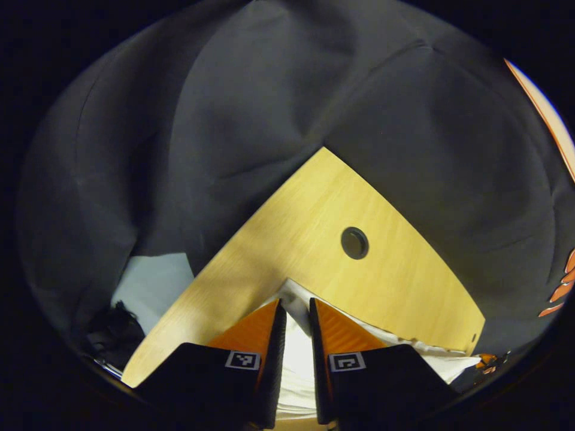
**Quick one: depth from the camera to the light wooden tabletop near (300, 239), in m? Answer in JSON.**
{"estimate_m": 0.250}

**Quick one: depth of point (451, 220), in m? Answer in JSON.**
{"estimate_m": 0.274}

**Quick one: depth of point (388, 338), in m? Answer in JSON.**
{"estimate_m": 0.210}

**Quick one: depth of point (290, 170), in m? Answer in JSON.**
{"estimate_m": 0.331}

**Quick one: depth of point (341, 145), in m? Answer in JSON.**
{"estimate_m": 0.333}

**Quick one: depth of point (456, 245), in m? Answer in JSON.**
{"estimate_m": 0.298}

